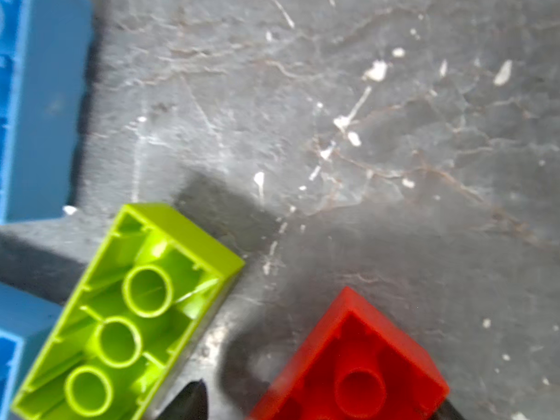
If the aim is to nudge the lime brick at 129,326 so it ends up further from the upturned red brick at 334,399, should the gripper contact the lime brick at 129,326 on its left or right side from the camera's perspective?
Right.

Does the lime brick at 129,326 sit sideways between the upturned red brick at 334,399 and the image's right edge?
No.

